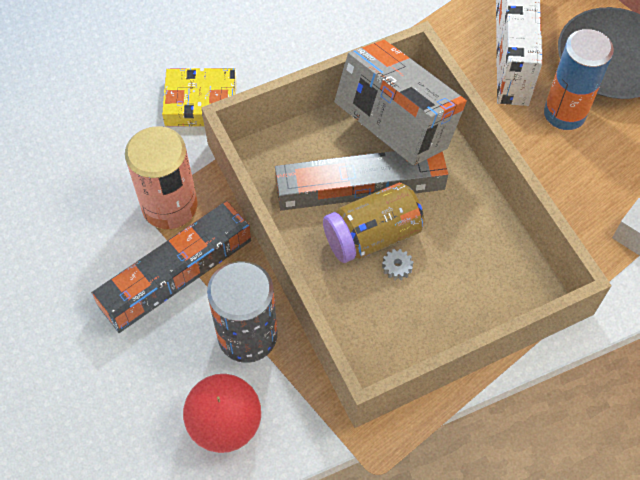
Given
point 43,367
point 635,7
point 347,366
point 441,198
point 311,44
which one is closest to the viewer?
point 347,366

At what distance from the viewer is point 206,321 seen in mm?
1083

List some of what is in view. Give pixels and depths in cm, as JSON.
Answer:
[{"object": "jar", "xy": [374, 222], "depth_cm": 107.0}, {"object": "can", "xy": [577, 79], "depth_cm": 111.4}]

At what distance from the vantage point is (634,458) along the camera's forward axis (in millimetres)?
1835

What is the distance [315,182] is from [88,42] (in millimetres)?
384

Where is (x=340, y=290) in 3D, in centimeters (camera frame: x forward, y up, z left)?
(109.6, -5.7, -2.3)

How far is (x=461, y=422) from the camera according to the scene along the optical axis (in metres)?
1.868

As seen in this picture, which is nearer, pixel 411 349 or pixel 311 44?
pixel 411 349

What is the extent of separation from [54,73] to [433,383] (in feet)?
2.066

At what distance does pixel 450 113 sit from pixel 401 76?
0.232ft

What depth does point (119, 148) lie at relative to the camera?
46.95 inches

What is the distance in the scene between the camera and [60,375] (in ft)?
3.452

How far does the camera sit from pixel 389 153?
114.2 cm

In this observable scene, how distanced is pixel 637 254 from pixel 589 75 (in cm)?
21.3

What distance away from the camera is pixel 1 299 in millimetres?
1095

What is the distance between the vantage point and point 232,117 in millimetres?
1150

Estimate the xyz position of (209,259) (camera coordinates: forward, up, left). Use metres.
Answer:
(1.090, -0.022, 0.124)
